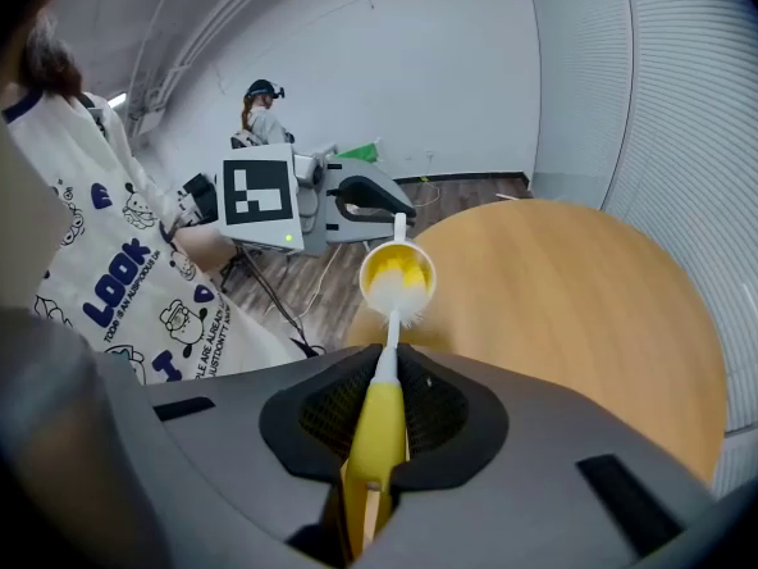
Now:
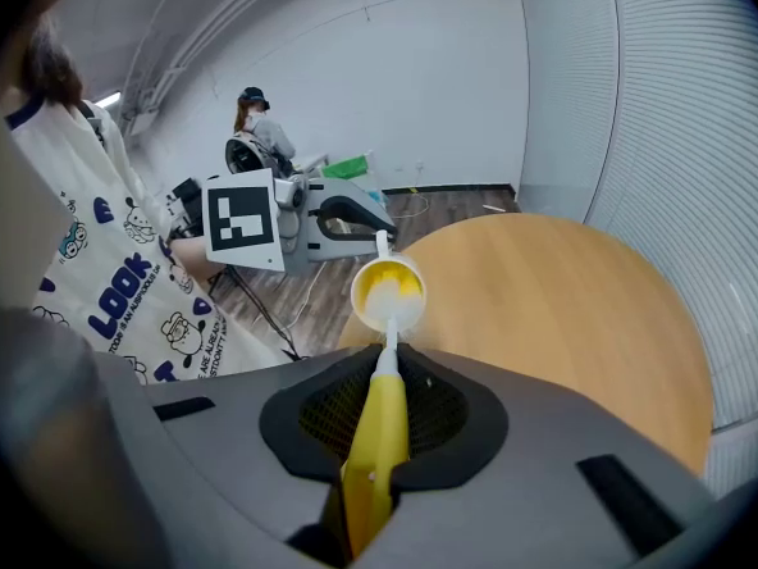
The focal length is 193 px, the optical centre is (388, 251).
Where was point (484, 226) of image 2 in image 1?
[500, 212]
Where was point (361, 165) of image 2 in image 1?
[371, 153]
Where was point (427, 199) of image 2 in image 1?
[438, 188]
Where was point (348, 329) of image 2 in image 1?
[358, 319]
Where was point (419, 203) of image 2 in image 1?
[430, 192]
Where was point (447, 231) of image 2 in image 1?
[461, 217]
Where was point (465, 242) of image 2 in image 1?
[479, 229]
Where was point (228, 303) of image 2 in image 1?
[240, 294]
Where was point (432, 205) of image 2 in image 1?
[443, 194]
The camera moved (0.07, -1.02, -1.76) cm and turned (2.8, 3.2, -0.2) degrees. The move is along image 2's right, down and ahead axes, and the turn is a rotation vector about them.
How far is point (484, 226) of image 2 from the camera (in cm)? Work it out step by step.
In image 1: (500, 212)
Lens distortion: too large to triangulate
Depth ≈ 58.2 cm
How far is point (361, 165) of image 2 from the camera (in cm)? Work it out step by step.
In image 1: (371, 153)
Lens distortion: small
With the camera's turn undone = (371, 153) rotated by (-2.8, -3.2, 0.2) degrees = (361, 164)
Parallax in y = 164 - 165 = -1 px, too small to triangulate
Depth ≈ 116.2 cm
